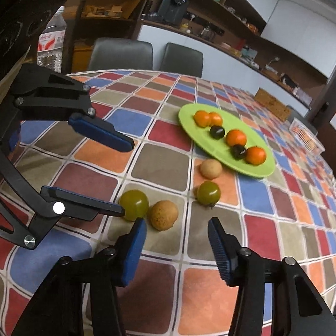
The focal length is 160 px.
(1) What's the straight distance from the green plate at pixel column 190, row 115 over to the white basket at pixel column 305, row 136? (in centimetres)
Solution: 72.7 centimetres
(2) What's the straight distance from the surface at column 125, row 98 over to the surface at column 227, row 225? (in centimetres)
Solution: 29.9 centimetres
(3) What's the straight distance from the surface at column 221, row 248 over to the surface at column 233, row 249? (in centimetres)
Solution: 0.6 centimetres
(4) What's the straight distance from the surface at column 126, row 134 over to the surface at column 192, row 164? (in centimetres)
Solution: 10.6 centimetres
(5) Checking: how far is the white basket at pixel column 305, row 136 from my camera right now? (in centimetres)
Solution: 58.5 centimetres
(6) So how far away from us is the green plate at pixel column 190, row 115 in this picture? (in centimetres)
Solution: 29.7 centimetres
